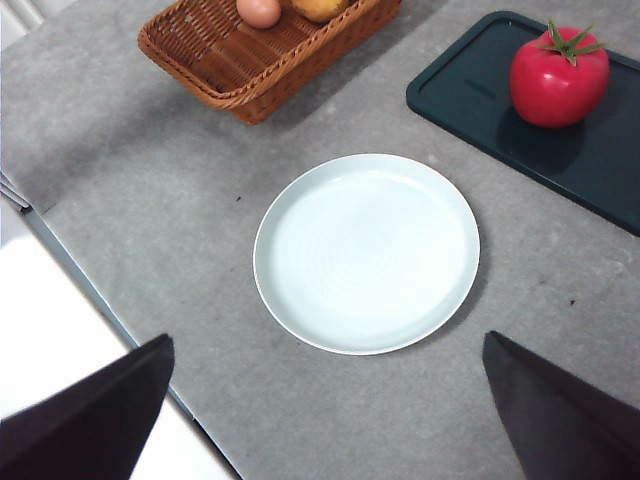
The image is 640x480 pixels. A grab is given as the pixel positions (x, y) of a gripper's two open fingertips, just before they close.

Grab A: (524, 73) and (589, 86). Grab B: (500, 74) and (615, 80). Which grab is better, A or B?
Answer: B

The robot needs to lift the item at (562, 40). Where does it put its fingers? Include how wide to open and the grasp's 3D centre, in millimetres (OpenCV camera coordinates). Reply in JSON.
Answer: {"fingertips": [[500, 71], [615, 88]], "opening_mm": 90, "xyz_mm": [191, -133, 379]}

